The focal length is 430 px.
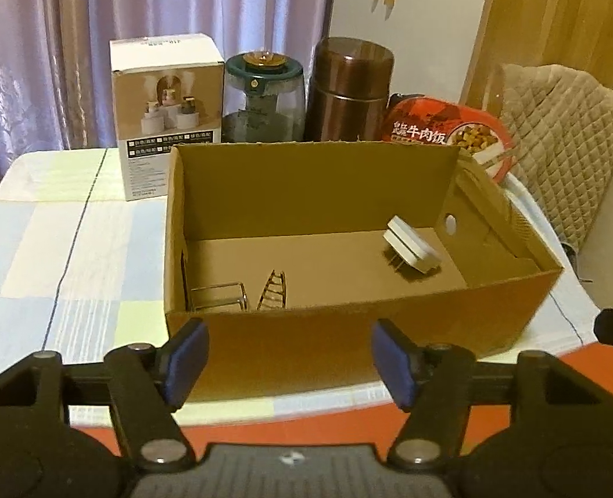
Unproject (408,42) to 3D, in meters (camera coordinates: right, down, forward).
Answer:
(0.224, -0.440, 0.839)

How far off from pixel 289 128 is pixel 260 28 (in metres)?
0.894

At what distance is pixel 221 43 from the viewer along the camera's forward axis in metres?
1.272

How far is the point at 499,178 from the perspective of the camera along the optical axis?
611 millimetres

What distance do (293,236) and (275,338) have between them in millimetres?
233

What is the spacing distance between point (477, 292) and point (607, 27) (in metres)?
0.751

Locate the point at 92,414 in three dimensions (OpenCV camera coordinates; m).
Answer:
(-0.180, 0.144, 0.318)

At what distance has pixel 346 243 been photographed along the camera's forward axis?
0.518m

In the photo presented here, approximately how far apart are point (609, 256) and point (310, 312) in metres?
0.966

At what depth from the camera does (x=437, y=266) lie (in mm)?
494

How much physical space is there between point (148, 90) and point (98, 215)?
0.561ft

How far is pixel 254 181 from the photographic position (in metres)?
0.451

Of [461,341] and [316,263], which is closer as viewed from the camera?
[461,341]

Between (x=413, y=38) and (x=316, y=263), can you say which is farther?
(x=413, y=38)

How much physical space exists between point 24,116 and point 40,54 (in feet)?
0.813

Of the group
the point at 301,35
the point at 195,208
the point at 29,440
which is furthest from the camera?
the point at 301,35

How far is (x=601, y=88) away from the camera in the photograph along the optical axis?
0.680 meters

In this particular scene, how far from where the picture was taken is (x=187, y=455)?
0.061 m

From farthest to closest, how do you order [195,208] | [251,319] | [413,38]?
[413,38], [195,208], [251,319]

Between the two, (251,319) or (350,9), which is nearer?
(251,319)

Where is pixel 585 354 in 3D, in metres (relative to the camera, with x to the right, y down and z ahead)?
(0.330, 0.130, 0.425)

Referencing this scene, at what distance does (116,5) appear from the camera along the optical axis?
3.557ft

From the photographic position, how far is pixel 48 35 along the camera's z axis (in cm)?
106.6
